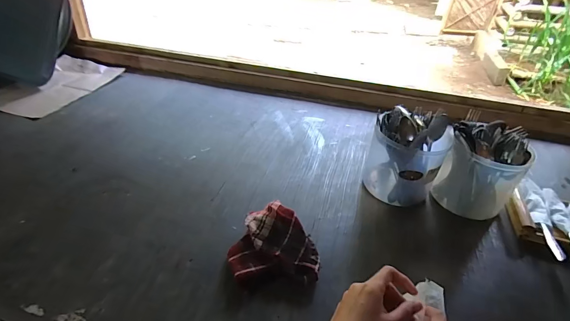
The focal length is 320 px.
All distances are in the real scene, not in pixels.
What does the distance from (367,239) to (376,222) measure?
0.047m

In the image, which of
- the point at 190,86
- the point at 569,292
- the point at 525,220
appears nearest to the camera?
the point at 569,292

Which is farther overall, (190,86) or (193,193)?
(190,86)

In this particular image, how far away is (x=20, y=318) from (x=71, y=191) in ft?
0.818

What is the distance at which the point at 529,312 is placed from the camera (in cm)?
47.3

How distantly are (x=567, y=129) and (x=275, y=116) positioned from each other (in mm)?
815

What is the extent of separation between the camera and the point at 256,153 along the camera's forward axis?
749 millimetres

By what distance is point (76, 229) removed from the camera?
0.529 meters

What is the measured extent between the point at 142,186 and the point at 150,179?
20 mm

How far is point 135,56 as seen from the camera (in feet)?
3.603

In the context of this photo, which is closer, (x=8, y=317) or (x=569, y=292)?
(x=8, y=317)

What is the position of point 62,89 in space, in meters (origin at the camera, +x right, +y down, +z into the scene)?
(-0.680, -0.217, 0.959)

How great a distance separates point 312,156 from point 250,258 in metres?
0.337

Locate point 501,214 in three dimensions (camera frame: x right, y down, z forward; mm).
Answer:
(426, 105, 627)

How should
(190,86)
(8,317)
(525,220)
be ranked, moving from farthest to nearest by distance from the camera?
(190,86) > (525,220) > (8,317)

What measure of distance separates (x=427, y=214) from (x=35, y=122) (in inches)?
37.68

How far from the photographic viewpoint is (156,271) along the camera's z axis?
48.3 centimetres

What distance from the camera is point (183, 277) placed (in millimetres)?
479

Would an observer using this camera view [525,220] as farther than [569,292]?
Yes

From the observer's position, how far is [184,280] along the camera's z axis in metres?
0.476

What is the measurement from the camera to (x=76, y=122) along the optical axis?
81.7cm

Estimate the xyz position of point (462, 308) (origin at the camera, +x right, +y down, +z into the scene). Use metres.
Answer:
(0.258, 0.215, 0.466)

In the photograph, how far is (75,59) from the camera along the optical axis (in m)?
1.067
